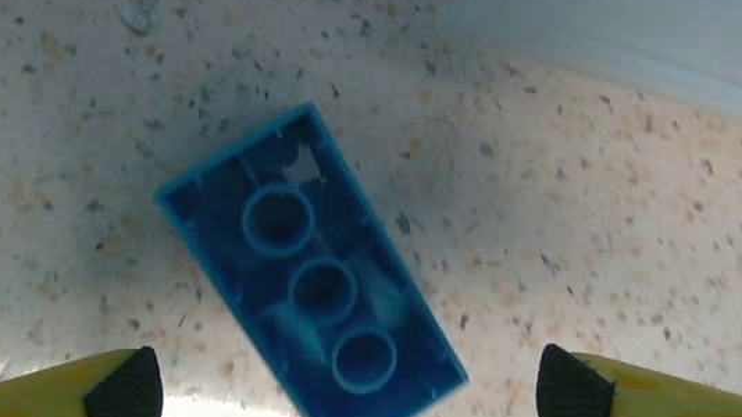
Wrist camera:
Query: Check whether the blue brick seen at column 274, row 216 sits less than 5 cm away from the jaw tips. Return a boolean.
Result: True
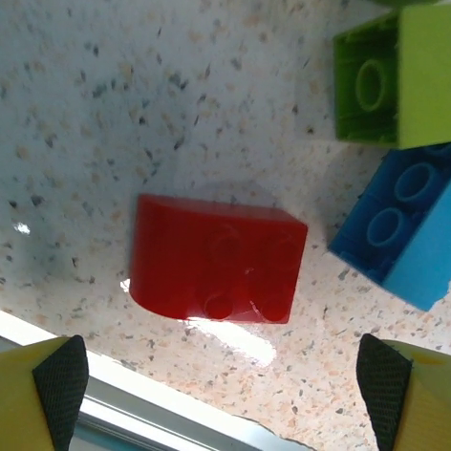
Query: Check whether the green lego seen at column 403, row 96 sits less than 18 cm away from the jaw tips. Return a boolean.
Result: True
